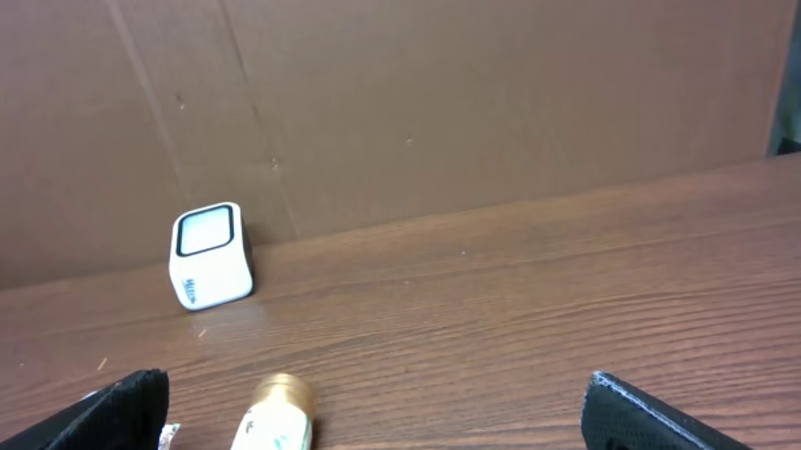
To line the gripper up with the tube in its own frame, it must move 6.2 inches down.
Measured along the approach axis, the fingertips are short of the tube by 4.6 inches.
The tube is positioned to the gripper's left.
